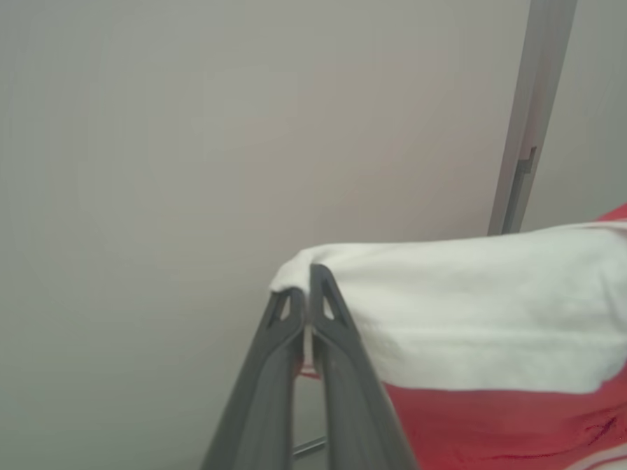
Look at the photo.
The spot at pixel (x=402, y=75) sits 12.1 inches from the camera.
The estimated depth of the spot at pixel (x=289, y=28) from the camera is 10.2 inches.
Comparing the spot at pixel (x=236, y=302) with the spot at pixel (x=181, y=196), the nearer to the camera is the spot at pixel (x=181, y=196).
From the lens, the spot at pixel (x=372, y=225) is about 14.6 inches away.
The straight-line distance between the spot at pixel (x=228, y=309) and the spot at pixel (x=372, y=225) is 6.9 inches.
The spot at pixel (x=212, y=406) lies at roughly 15.5 inches from the camera.
